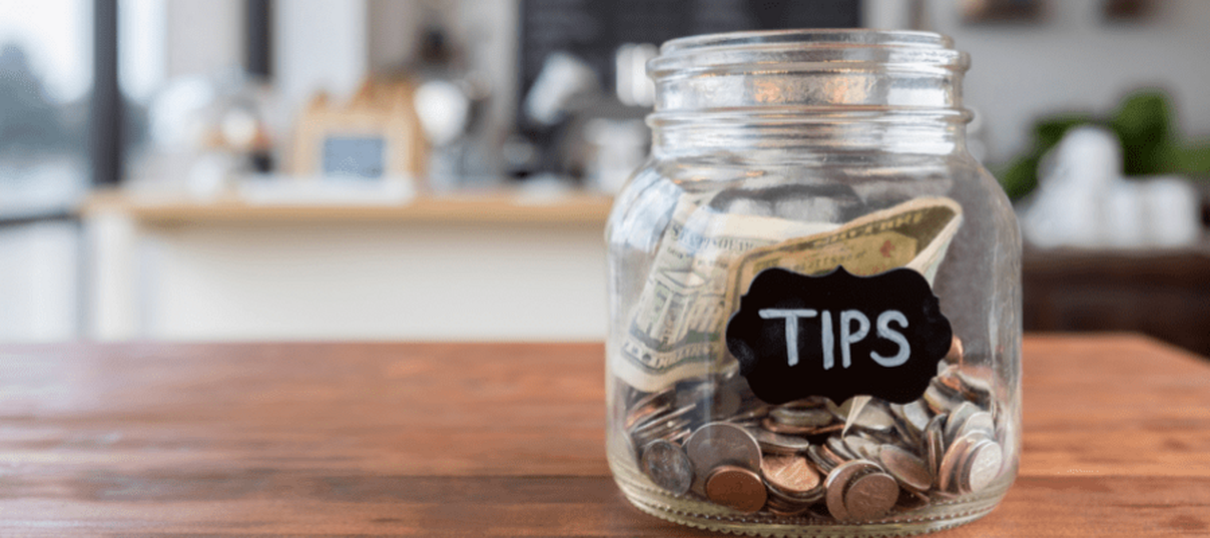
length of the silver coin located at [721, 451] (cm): 2
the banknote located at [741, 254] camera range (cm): 41
